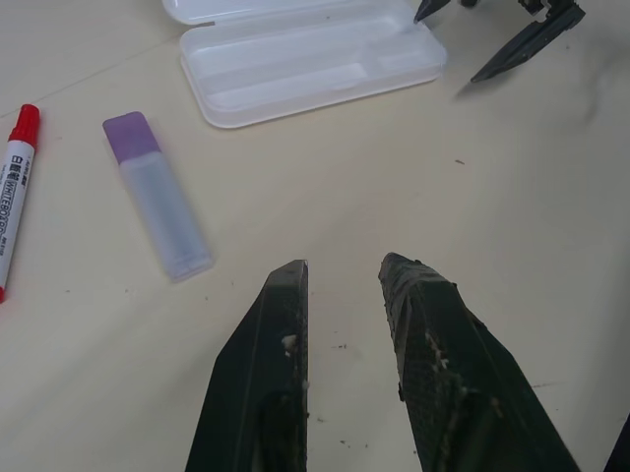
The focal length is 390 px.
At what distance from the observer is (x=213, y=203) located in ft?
0.78

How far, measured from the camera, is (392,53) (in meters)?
0.32

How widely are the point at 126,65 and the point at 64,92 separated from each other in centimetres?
4.7

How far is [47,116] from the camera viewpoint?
0.838 ft

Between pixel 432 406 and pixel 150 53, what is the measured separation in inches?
12.50

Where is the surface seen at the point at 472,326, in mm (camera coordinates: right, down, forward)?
(28, 16, 68)

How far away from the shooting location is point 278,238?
231 millimetres

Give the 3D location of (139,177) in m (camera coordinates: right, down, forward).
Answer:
(-0.102, -0.035, 0.224)

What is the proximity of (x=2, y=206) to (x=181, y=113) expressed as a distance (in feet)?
0.39

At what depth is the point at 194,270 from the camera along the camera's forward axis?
21.3 centimetres

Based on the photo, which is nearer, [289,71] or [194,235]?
[194,235]

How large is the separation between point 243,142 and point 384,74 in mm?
125

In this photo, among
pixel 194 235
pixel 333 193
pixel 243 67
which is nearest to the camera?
pixel 194 235

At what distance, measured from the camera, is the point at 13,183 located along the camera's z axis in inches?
8.53

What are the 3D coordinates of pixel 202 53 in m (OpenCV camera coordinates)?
(-0.086, -0.142, 0.296)

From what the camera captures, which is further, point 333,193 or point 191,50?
point 191,50

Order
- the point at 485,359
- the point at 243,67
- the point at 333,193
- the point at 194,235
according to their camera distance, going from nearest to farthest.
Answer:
the point at 485,359
the point at 194,235
the point at 333,193
the point at 243,67

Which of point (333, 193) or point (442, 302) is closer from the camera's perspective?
point (442, 302)

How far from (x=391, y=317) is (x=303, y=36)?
0.961 ft

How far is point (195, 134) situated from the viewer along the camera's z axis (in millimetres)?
260

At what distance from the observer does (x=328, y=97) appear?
0.29 m

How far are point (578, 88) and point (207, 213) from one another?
33.0 cm

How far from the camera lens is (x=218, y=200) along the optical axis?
0.24m
